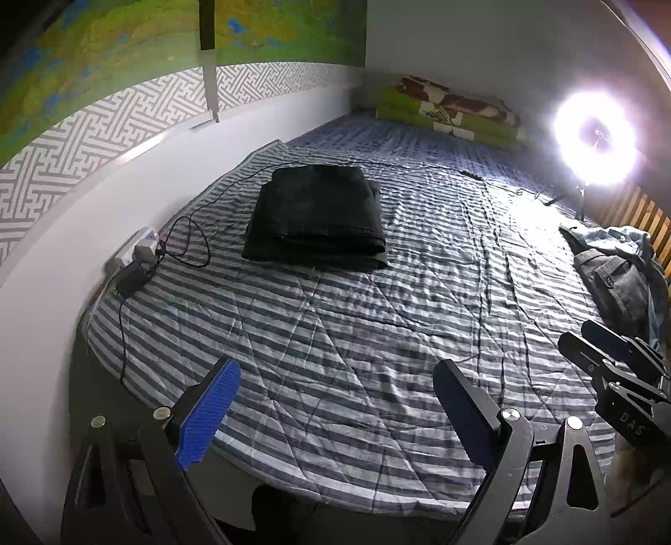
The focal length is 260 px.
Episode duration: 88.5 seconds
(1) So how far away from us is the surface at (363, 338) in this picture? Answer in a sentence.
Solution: Measured from the camera, the surface at (363, 338) is 35.2 cm away.
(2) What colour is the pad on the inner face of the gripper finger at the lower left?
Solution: Blue
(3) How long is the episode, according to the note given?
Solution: 88.5 seconds
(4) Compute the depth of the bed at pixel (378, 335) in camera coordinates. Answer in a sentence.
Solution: Relative to the camera, the bed at pixel (378, 335) sits at a depth of 35.4 cm.
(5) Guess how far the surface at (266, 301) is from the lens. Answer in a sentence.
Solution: The camera is separated from the surface at (266, 301) by 40.2 cm.
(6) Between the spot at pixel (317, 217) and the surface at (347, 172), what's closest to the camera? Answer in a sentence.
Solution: Measured from the camera, the closer of the spot at pixel (317, 217) and the surface at (347, 172) is the spot at pixel (317, 217).
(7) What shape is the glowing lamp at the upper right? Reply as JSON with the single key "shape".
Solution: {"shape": "ring"}
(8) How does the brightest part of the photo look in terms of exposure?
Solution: The lit lamp at the upper right is overexposed and appears as a white glare.
